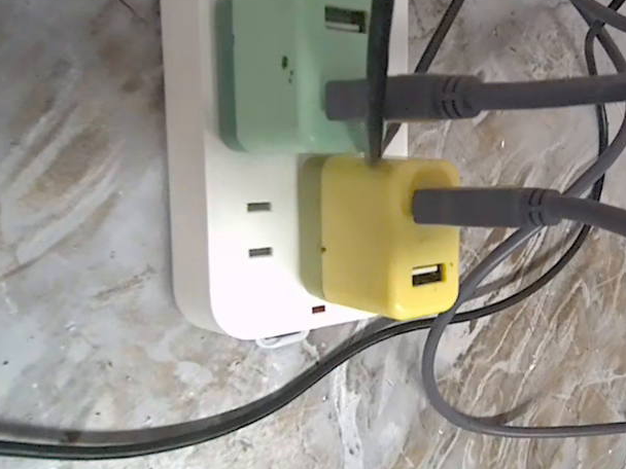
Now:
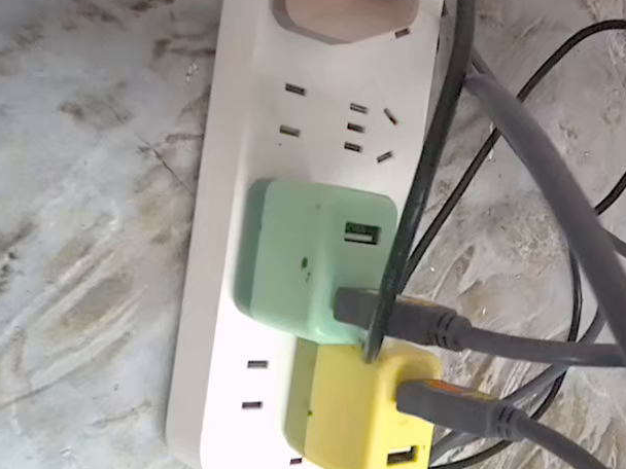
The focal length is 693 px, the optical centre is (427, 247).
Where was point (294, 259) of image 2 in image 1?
[274, 61]
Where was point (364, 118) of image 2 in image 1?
out of view
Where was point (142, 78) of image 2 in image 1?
out of view
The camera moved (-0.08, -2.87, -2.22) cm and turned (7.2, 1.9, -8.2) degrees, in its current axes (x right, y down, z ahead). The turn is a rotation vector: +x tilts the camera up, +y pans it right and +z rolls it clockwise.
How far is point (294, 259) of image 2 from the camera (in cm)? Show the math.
In image 1: (274, 61)
Lens distortion: small, but non-square pixels can throw off triangulation
Estimated depth ≈ 19.1 cm
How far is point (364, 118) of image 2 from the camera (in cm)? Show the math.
In image 1: out of view, so can't triangulate
Estimated depth ≈ 24.2 cm
